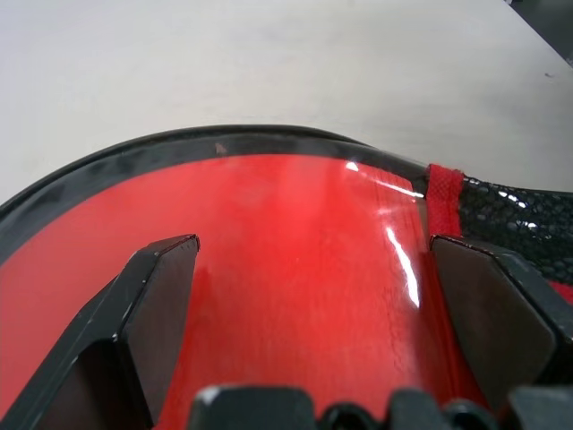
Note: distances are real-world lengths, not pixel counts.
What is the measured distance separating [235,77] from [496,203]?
15.9cm

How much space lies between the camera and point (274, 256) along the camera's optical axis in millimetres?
112

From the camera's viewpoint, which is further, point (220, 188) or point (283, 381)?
point (220, 188)

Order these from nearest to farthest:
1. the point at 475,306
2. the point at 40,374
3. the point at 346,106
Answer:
the point at 40,374, the point at 475,306, the point at 346,106

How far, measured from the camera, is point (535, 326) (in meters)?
0.06

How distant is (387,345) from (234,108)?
0.14 meters

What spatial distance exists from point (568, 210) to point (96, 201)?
0.531 feet

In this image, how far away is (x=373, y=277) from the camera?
4.17 inches

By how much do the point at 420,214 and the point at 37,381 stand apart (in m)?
0.11

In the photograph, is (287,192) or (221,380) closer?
(221,380)

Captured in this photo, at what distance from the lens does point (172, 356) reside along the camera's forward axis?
0.08 m

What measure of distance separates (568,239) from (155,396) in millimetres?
123

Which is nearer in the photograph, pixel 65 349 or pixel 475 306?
pixel 65 349

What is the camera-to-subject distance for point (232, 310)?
10.1 cm

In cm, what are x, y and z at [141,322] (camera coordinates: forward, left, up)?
(6.3, 2.6, -1.9)

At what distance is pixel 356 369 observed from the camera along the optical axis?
9.1 cm

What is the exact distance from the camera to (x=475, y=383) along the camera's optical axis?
82mm

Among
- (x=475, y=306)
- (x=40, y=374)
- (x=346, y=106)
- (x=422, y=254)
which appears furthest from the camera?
(x=346, y=106)

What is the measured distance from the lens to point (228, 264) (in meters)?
0.11

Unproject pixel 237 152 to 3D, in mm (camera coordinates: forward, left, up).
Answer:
(141, 19, 26)

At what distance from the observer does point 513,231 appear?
111 mm

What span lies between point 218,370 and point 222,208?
0.06 m

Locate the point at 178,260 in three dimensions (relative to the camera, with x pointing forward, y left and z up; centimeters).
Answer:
(8.8, 2.7, -1.1)
